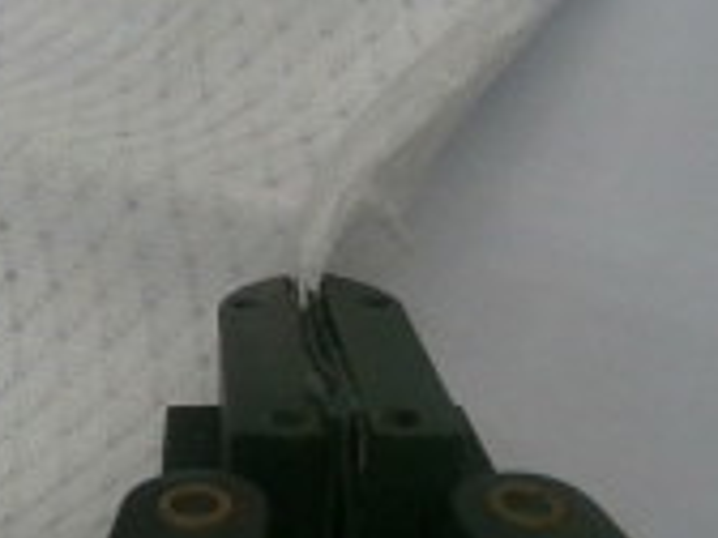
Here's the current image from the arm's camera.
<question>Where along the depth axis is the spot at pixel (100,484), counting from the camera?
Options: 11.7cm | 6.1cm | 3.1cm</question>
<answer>11.7cm</answer>
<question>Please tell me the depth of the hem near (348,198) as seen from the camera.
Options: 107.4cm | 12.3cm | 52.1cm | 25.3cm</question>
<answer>12.3cm</answer>
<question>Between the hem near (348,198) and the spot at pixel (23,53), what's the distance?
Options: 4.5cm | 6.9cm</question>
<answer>6.9cm</answer>
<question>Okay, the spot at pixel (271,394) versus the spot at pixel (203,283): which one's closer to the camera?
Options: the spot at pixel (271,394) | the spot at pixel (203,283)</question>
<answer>the spot at pixel (271,394)</answer>
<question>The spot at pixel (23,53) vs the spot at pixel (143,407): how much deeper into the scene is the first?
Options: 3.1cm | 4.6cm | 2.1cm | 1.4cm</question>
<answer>3.1cm</answer>
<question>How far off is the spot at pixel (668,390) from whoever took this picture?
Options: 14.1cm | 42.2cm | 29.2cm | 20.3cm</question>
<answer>14.1cm</answer>
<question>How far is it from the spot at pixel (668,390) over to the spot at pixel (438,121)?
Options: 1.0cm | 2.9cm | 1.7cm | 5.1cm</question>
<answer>5.1cm</answer>
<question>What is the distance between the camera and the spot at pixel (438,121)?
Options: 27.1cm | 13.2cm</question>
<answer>13.2cm</answer>
